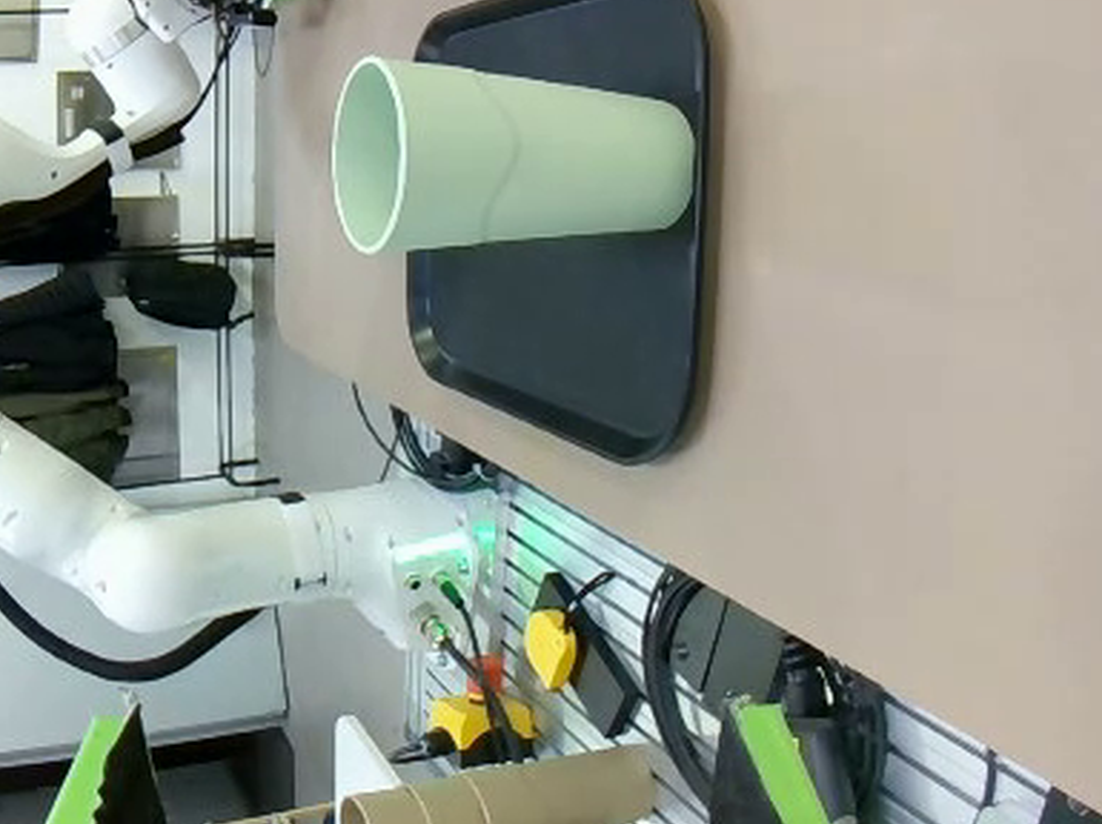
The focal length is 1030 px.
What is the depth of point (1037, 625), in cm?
31.8
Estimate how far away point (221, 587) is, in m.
0.96
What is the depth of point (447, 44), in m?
0.69
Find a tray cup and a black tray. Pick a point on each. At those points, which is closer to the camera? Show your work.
Tray cup: pixel (450, 155), depth ≈ 41.2 cm
Black tray: pixel (571, 339), depth ≈ 59.4 cm
Compare the depths: 41.2 < 59.4
Closer to the camera: tray cup
